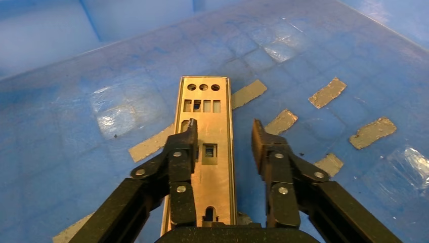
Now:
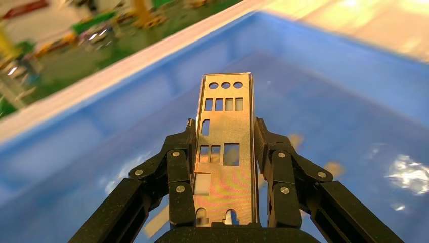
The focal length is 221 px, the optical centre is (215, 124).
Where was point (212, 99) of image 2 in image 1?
moved
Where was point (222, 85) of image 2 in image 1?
moved
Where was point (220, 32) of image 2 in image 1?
out of view
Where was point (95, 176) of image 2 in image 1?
[80, 83]
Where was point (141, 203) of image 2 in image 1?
on the gripper
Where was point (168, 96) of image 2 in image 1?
[186, 9]
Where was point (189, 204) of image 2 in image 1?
on the gripper
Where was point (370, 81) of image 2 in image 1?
out of view
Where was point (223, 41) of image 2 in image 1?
out of view
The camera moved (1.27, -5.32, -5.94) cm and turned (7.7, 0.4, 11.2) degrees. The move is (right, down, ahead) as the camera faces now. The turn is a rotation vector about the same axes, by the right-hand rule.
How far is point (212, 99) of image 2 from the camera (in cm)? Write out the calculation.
In image 1: it moved, so can't triangulate
Depth by eye ≈ 18.6 cm
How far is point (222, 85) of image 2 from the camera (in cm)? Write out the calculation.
In image 1: it moved, so can't triangulate
Depth by eye ≈ 19.5 cm
